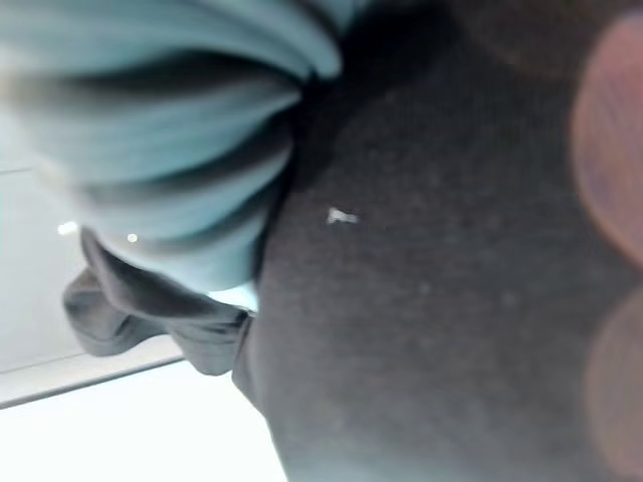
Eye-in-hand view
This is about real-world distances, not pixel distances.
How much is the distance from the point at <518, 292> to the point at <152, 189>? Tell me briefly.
Looks like 7.6 cm.

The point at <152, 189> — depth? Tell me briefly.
Maybe 6.0 cm.

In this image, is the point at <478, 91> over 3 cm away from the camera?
Yes.

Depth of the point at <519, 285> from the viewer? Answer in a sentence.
That's 6.0 cm.

